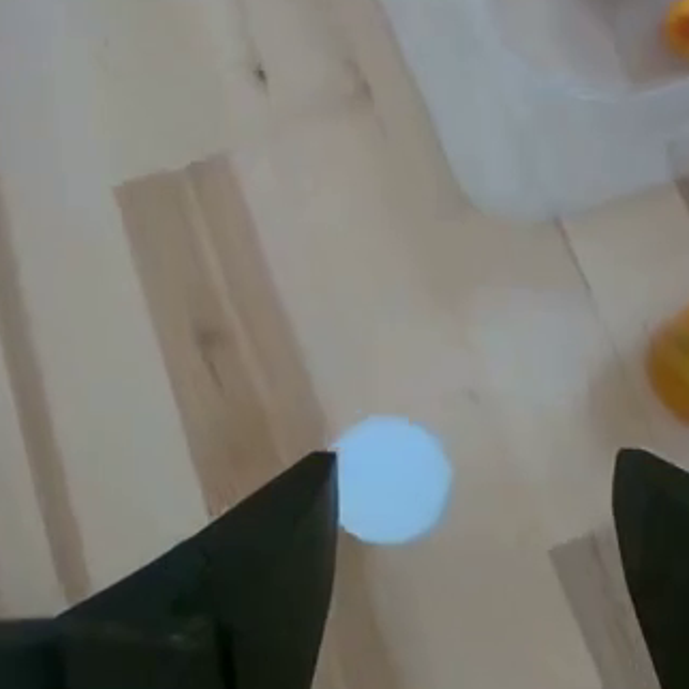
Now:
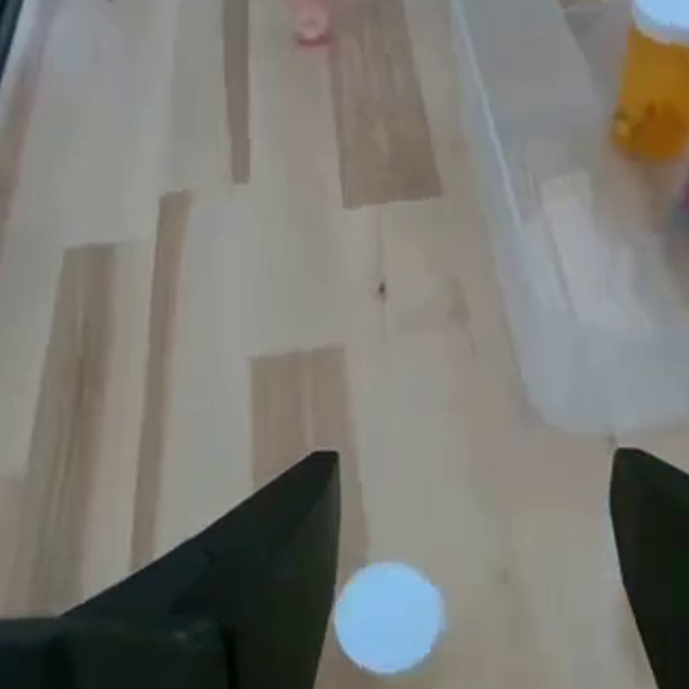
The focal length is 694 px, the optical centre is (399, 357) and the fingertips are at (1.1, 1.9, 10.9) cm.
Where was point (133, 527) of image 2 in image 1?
[20, 416]
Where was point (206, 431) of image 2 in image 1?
[80, 287]
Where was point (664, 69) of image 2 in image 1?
out of view
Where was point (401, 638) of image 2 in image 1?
[407, 503]
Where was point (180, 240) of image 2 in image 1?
out of view
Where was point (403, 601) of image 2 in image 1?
[402, 460]
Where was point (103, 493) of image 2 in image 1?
out of view
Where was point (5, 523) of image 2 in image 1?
out of view
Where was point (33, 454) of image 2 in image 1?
out of view
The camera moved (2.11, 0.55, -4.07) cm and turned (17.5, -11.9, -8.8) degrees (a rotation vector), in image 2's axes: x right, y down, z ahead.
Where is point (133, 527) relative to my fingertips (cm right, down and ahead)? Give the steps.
Match in image 1: (20, 416)
Lens distortion: small
Corrected for the turn = (20, 416) rotated by (-17.5, 11.9, 8.8) degrees = (154, 578)
Shift in y = 578 − 527 = 51 px
Pixels from centre = 578 − 357 = 221 px
Depth = (focal length × move down − pixels from centre × move ahead) ÷ shift = (694 × 0.55 − 221 × (-4.07)) ÷ 51 = (381.7 − (-899.47)) ÷ 51 = 1281.17 ÷ 51 = 25.1 cm
Right of the camera = (x − centre x) × depth ÷ focal length = (133 − 399) × 25.1 ÷ 694 = -9.6 cm
Down from the camera = (y − centre y) × depth ÷ focal length = (527 − 357) × 25.1 ÷ 694 = 6.1 cm
From the fingertips = (right, down, depth) − fingertips = (-9.6, 6.1, 25.1) − (1.1, 1.9, 10.9) = (-10.7, 4.2, 14.2) cm
Between the fingers? no
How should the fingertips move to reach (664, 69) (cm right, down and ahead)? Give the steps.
Match in image 1: out of view, so can't triangulate
Depth ≈ 28.0 cm
Right of the camera = (x − centre x) × depth ÷ focal length = (664 − 399) × 28.0 ÷ 694 = 10.7 cm
Down from the camera = (y − centre y) × depth ÷ focal length = (69 − 357) × 28.0 ÷ 694 = -11.6 cm
From the fingertips = (right, down, depth) − fingertips = (10.7, -11.6, 28.0) − (1.1, 1.9, 10.9) = (9.6, -13.5, 17.1) cm
Between the fingers? no
